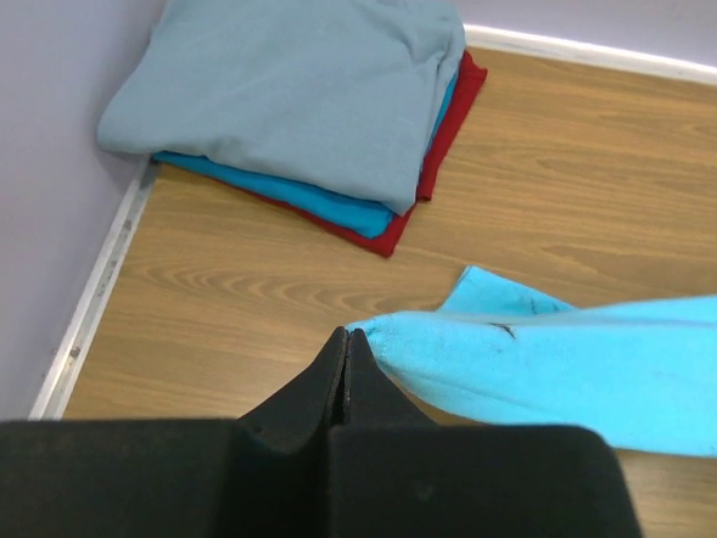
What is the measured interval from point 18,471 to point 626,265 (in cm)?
46.3

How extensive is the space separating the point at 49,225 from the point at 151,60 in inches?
6.72

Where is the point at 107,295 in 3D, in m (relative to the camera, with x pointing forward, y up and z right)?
(0.403, -0.022, -0.211)

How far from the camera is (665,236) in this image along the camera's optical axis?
0.43 m

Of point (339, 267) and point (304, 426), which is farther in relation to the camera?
point (339, 267)

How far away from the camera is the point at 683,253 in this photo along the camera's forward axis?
0.42 meters

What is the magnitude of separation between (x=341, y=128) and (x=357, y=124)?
0.046ft

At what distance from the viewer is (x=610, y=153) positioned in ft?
1.52

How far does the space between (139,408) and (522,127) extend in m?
0.43

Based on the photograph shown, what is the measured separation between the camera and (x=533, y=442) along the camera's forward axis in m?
0.03

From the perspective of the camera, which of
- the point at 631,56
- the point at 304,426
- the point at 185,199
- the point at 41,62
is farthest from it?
the point at 631,56

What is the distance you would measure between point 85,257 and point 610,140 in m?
0.51

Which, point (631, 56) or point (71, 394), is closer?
point (71, 394)

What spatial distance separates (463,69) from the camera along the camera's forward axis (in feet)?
1.58

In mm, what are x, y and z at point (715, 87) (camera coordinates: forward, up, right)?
(501, 195, 382)

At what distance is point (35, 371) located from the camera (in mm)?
381

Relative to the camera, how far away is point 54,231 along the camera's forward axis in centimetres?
38.6

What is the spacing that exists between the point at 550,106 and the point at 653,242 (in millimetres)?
170

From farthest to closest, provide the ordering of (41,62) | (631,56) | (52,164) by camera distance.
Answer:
(631,56) → (52,164) → (41,62)

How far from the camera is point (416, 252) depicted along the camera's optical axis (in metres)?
0.42

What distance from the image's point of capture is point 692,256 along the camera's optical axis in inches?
16.51

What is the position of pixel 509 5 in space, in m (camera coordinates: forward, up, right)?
(0.503, 0.279, 0.160)

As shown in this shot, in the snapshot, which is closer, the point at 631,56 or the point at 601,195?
the point at 601,195
